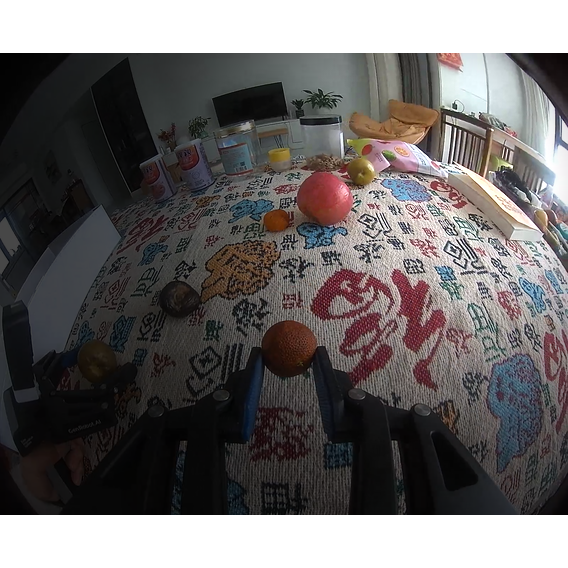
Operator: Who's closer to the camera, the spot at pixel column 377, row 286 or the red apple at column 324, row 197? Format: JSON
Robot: {"result": "spot at pixel column 377, row 286"}
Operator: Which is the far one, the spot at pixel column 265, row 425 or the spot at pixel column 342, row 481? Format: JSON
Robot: {"result": "spot at pixel column 265, row 425"}
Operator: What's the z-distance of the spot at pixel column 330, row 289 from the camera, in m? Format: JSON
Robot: {"result_m": 0.199}
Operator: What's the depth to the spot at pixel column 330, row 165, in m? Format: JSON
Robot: {"result_m": 0.375}
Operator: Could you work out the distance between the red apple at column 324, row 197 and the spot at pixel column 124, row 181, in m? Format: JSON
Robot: {"result_m": 3.733}
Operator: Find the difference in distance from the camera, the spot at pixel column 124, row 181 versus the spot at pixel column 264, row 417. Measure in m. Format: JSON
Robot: {"result_m": 2.190}
